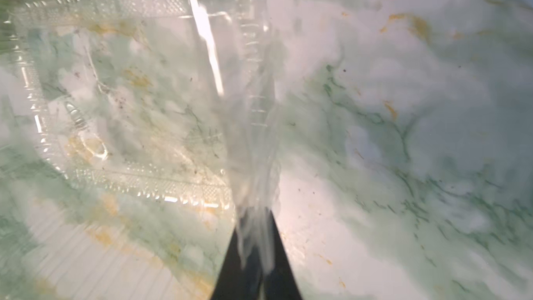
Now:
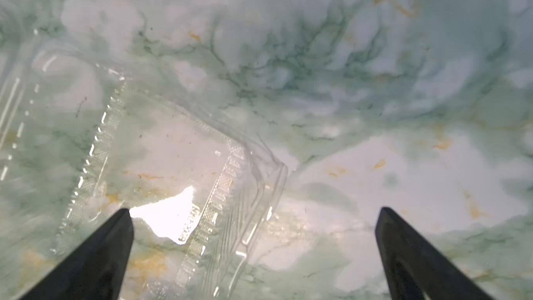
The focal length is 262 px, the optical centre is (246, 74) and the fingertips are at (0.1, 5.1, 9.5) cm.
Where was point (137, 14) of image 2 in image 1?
[337, 46]
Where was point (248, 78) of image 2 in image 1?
[429, 195]
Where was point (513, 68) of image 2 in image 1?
out of view
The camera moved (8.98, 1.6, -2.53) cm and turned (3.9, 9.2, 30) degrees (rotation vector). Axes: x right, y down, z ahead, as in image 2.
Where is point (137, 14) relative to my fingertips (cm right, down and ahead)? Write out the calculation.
Match in image 1: (337, 46)
Lens distortion: small
Corrected for the turn = (337, 46) rotated by (-3.9, -9.2, -30) degrees = (273, 35)
Shift in x = 273 − 137 = 136 px
Pixels from centre = 273 − 246 = 27 px
Depth = (focal length × move right − pixels from centre × move ahead) / shift = (262 × 8.98 − 27 × (-2.53)) / 136 = (2352.76 − (-68.31)) / 136 = 2421.07 / 136 = 17.8 cm
Right of the camera ≈ -7.5 cm
Down from the camera ≈ -3.8 cm
Offset = (right, down, depth) − fingertips = (-7.5, -3.8, 17.8) − (0.1, 5.1, 9.5) = (-7.6, -8.9, 8.3) cm
Would the fingertips close on that exact spot? no
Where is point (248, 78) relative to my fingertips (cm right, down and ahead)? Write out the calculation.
Match in image 1: (429, 195)
Lens distortion: small
Corrected for the turn = (429, 195) rotated by (-3.9, -9.2, -30) degrees = (412, 113)
Shift in x = 412 − 248 = 164 px
Pixels from centre = 412 − 246 = 166 px
Depth = (focal length × move right − pixels from centre × move ahead) / shift = (262 × 8.98 − 166 × (-2.53)) / 164 = (2352.76 − (-419.98)) / 164 = 2772.74 / 164 = 16.9 cm
Right of the camera = (x − centre x) × depth / focal length = (248 − 246) × 16.9 / 262 = 0.1 cm
Down from the camera = (y − centre y) × depth / focal length = (78 − 74) × 16.9 / 262 = 0.3 cm
Offset = (right, down, depth) − fingertips = (0.1, 0.3, 16.9) − (0.1, 5.1, 9.5) = (0.0, -4.8, 7.4) cm
Would the fingertips close on that exact spot? no
